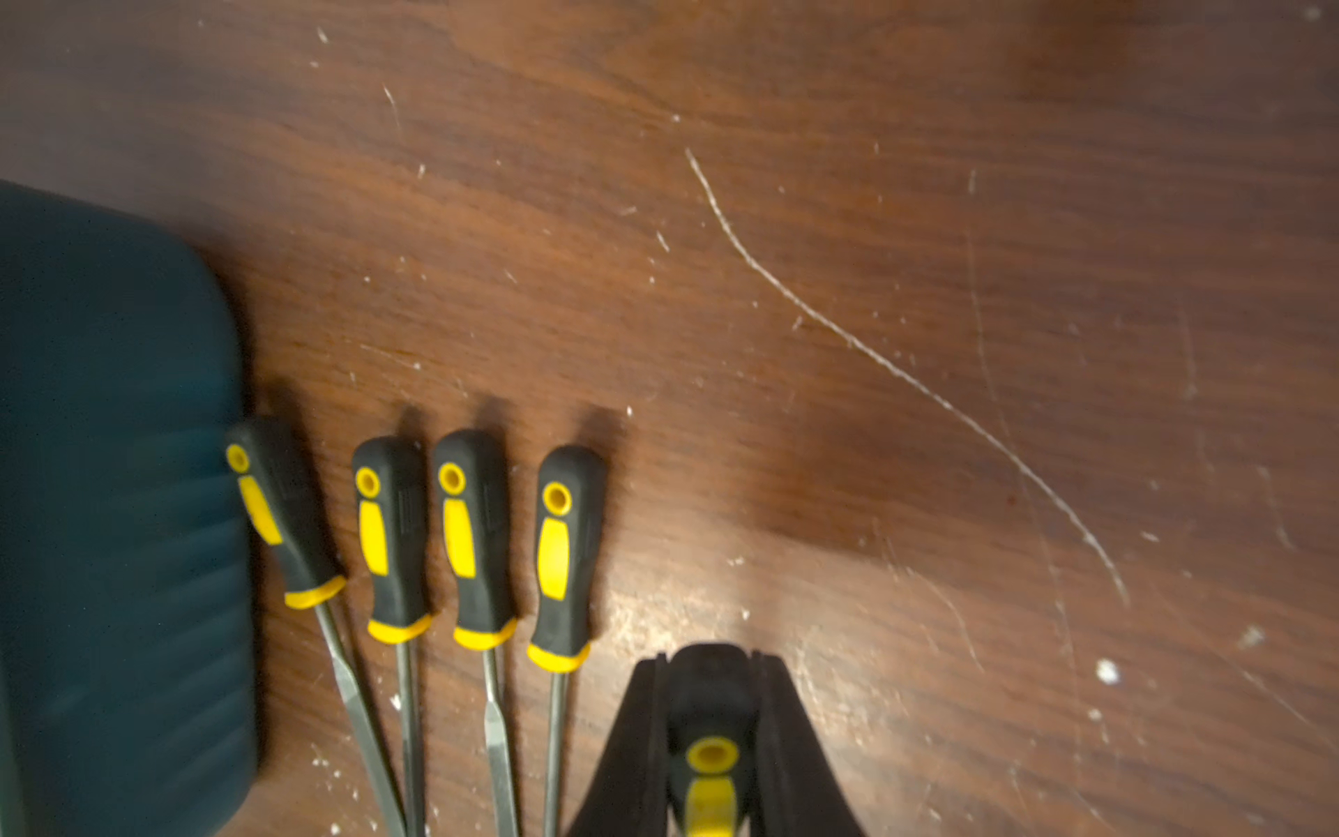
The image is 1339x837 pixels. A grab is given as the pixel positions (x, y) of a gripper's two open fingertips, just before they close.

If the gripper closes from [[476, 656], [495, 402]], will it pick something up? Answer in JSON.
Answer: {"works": true}

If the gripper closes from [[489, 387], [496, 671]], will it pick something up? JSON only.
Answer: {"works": true}

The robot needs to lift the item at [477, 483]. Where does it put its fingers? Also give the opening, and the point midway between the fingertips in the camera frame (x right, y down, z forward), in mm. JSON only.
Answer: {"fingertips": [[478, 398], [495, 661]], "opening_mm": 80, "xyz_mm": [-62, 33, 147]}

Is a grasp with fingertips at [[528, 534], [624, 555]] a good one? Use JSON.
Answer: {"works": true}

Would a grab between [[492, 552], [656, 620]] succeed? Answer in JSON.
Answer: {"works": false, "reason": "blocked"}

